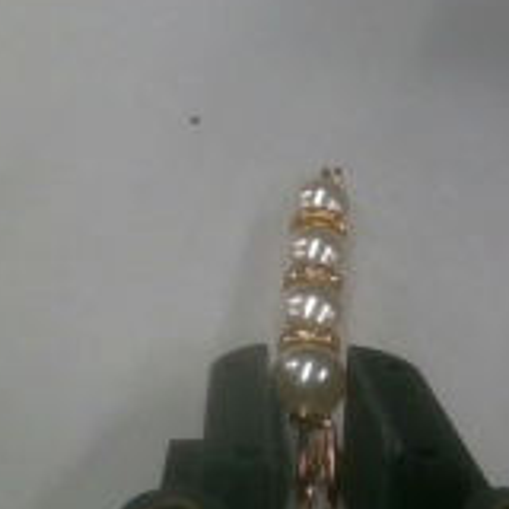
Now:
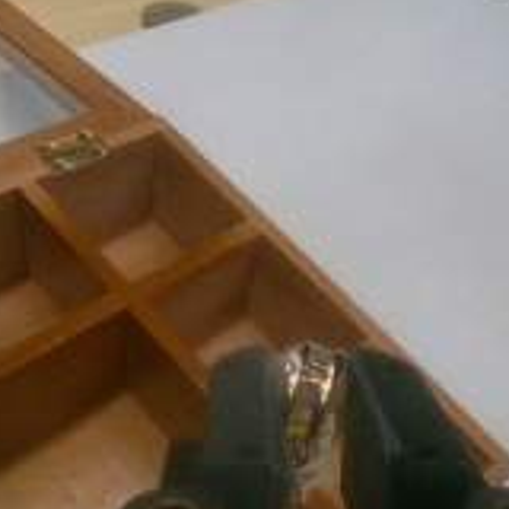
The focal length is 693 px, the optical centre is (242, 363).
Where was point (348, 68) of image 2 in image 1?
out of view
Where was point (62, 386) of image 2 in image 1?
out of view
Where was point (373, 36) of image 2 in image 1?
out of view
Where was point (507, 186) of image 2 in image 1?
out of view
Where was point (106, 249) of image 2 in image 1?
out of view
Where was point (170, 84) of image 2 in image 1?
out of view
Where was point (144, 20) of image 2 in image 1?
out of view
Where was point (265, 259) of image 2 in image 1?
out of view
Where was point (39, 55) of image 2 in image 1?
out of view
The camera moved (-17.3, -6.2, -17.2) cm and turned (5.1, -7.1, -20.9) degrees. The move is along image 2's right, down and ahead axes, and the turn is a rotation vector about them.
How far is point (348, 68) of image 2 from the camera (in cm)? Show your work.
Same point in image 1: out of view, so can't triangulate
Depth by eye ~ 41.5 cm
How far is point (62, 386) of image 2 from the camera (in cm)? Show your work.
Same point in image 1: out of view, so can't triangulate
Depth by eye ~ 23.5 cm
